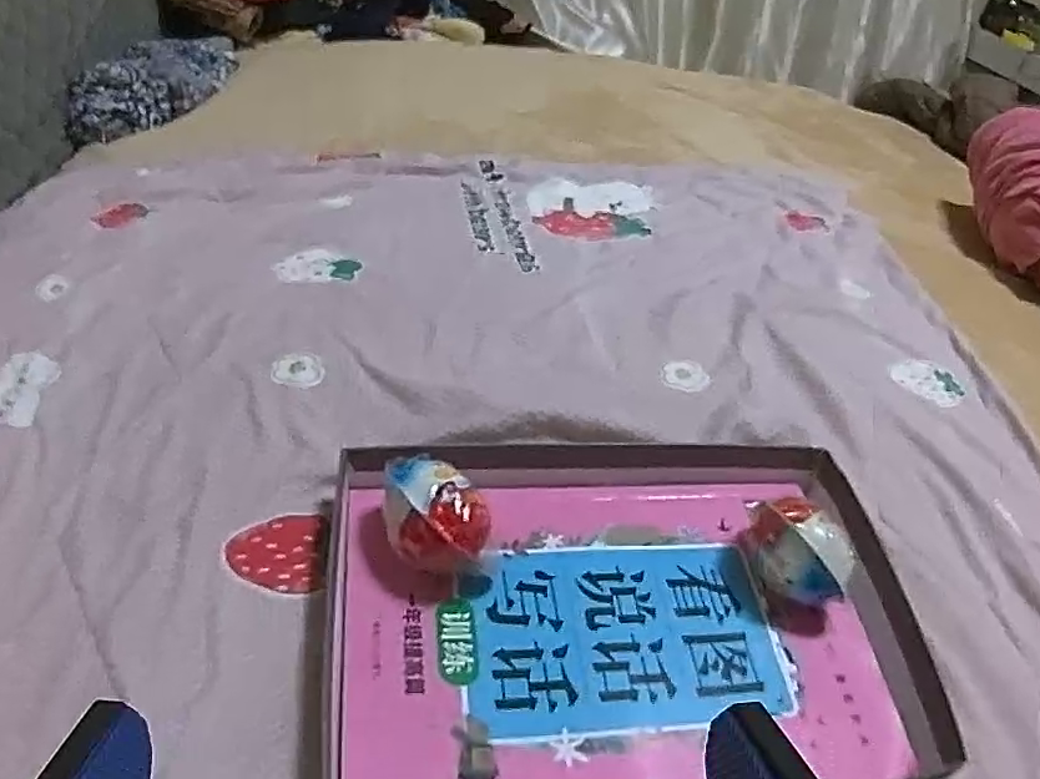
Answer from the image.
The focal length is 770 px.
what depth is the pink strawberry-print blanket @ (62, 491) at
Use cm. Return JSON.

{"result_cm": 43.4}

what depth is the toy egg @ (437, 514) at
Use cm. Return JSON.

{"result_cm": 37.7}

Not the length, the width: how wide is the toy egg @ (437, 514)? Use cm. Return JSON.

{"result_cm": 5.3}

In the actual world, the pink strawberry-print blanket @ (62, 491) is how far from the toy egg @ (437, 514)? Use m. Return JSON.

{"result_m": 0.237}

